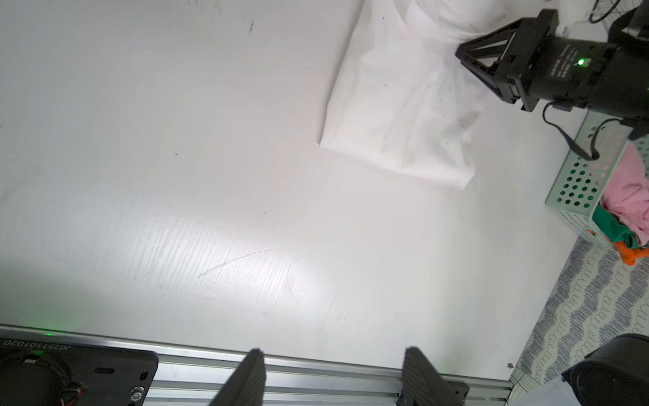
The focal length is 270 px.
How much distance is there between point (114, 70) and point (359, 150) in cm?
24.8

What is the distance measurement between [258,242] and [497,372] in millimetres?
658

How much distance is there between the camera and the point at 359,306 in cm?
39.9

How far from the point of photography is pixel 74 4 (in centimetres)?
22.0

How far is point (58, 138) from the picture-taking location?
9.14 inches

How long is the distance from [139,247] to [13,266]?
0.089 m

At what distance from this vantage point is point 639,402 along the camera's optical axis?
10.03 inches

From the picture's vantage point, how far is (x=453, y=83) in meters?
0.379

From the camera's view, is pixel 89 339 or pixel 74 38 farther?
pixel 89 339

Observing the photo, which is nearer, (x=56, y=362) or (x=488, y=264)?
(x=56, y=362)

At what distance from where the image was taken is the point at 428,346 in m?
0.488

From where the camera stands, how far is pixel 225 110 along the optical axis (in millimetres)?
276

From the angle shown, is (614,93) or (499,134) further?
(499,134)

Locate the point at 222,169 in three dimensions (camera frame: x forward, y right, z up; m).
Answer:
(0.286, -0.105, 0.033)

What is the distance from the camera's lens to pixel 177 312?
0.978 ft

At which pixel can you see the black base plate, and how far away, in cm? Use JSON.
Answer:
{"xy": [112, 372], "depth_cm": 27.5}

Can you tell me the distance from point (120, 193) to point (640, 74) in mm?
478

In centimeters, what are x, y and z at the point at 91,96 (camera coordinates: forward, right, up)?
(23.5, -19.3, 8.3)
